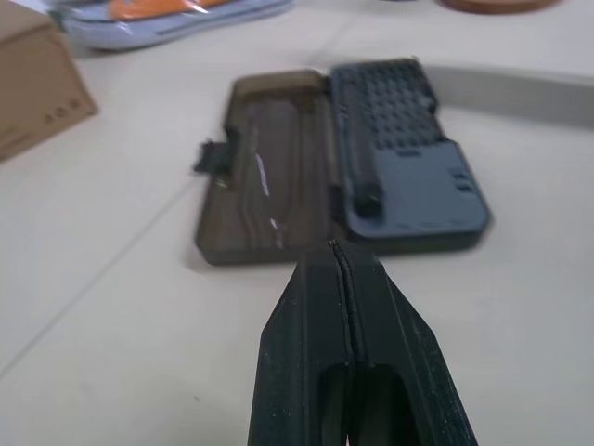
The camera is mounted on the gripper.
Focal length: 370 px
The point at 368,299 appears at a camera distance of 0.067 m.
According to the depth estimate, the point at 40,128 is 0.341 m from the camera.
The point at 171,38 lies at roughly 0.470 m from the camera.
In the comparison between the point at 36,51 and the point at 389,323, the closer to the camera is the point at 389,323.
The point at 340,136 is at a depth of 0.252 m.
